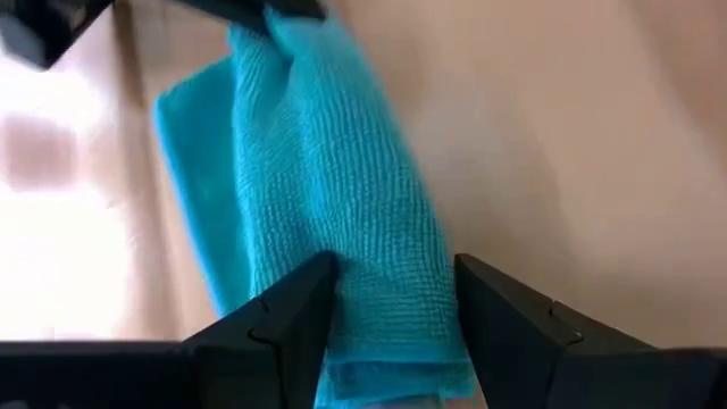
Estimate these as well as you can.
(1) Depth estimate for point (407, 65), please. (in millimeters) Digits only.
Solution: 132
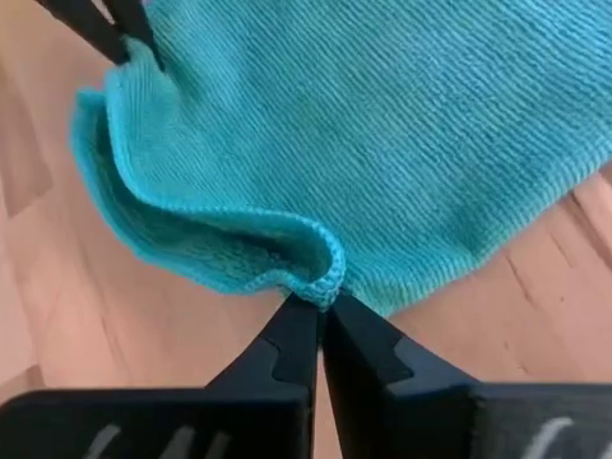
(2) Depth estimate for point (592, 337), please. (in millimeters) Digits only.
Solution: 120
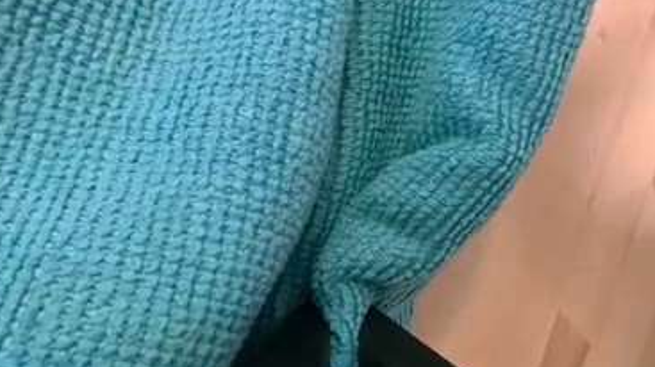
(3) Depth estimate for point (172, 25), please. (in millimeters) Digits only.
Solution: 93
